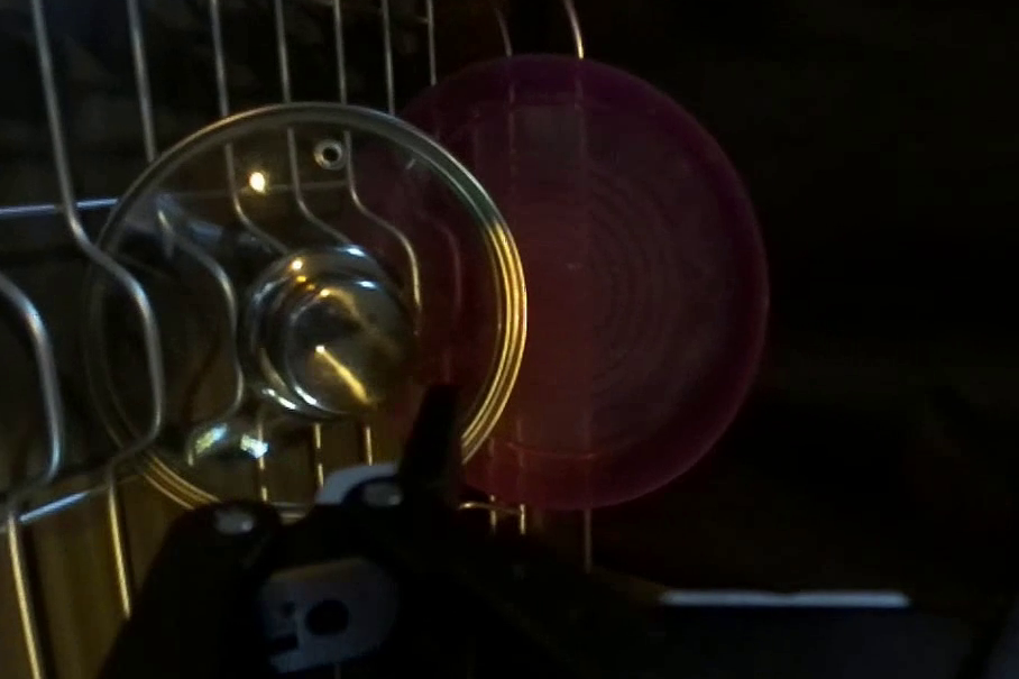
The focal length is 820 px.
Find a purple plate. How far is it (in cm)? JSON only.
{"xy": [660, 287], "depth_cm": 32.6}
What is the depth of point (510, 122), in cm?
33.3
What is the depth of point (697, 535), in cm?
41.4
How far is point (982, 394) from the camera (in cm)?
34.9
